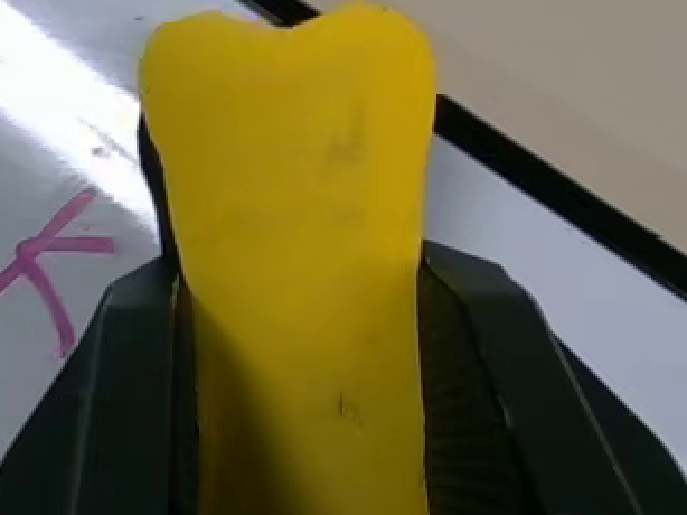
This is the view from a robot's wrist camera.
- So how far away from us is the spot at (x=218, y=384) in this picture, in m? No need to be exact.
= 0.09
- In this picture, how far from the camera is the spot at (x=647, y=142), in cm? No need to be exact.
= 13
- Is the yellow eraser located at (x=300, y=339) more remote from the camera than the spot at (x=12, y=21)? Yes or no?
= No
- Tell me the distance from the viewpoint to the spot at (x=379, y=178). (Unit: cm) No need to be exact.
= 9
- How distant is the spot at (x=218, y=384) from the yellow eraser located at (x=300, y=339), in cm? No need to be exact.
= 1
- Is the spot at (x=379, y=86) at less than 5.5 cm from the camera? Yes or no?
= No
